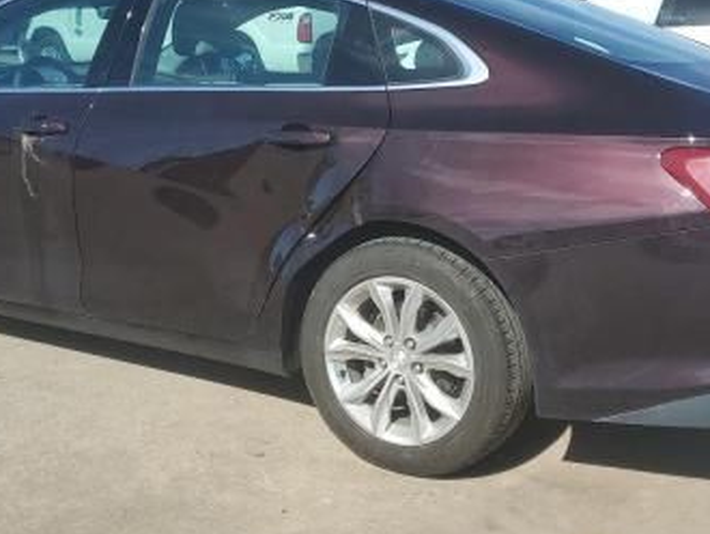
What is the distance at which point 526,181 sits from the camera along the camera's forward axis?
342 centimetres

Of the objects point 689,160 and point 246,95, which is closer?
point 689,160

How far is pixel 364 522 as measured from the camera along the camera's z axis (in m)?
3.49

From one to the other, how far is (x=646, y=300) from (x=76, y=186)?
206cm

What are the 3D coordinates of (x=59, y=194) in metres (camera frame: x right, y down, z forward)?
(-1.06, -0.26, 4.31)

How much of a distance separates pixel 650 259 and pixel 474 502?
91cm

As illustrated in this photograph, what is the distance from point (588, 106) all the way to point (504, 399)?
0.89 meters

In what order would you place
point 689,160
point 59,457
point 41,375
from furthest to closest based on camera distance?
point 41,375
point 59,457
point 689,160

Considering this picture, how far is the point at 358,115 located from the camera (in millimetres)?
3734

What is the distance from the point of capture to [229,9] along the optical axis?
4.15m

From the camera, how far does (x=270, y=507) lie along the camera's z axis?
358cm

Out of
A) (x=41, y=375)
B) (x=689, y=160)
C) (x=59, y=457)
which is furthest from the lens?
(x=41, y=375)

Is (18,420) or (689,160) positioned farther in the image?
(18,420)

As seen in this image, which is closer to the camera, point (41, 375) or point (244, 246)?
point (244, 246)

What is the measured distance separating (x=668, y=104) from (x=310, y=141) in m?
1.10

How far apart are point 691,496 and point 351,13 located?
184 cm

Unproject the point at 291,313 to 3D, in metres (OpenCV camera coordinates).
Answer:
(-0.21, 0.15, 3.94)

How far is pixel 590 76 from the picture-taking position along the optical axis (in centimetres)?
348

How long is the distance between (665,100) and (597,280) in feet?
1.81

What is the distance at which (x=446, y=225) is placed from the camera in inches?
139

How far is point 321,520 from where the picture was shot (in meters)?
3.50

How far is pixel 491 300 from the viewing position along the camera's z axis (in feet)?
11.5

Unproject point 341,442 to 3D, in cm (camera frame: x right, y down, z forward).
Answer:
(-5, 58, 402)
